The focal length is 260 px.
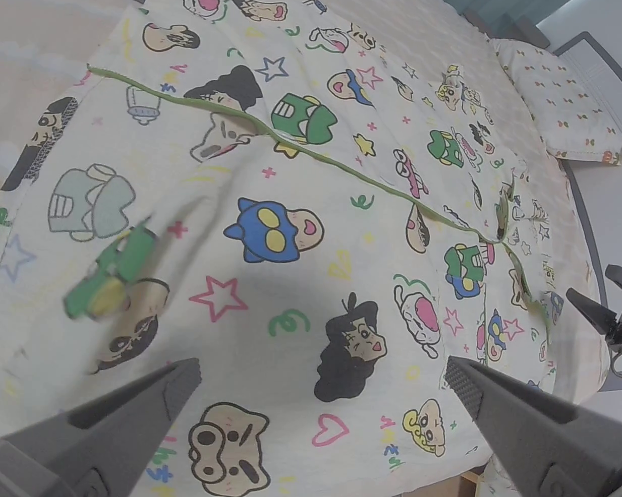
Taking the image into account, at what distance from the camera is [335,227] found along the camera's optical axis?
0.560 ft

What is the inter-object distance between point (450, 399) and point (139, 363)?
0.694 ft

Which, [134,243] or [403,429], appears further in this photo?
[403,429]

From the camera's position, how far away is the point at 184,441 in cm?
10.0

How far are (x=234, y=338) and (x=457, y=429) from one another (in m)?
0.192

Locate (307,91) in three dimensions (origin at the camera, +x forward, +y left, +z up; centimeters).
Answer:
(18.1, 0.4, 12.0)

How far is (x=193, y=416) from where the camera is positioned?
106 mm

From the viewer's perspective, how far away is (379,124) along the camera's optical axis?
0.694 ft

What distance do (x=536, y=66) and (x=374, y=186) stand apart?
118.0 centimetres

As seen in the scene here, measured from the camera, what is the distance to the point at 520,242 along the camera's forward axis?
0.314 meters

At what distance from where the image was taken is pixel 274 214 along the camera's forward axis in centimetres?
15.5

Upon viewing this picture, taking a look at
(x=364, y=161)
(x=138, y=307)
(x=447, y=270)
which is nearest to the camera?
(x=138, y=307)

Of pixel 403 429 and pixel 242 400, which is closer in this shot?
pixel 242 400

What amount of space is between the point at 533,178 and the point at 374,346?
53.6 cm

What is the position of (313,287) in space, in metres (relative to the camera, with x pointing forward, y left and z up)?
(0.152, -0.001, -0.023)

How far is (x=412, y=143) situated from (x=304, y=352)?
21.4 centimetres

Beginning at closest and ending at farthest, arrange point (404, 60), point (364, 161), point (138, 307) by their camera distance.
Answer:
1. point (138, 307)
2. point (364, 161)
3. point (404, 60)

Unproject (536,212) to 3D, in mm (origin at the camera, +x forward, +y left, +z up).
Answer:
(319, -347, 52)

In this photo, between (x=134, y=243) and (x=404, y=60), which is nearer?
(x=134, y=243)

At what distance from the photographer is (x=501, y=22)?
966mm

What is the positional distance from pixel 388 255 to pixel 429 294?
4.8 cm

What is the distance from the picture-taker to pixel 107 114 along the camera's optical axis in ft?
0.405

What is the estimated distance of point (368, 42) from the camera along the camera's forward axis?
0.824 ft
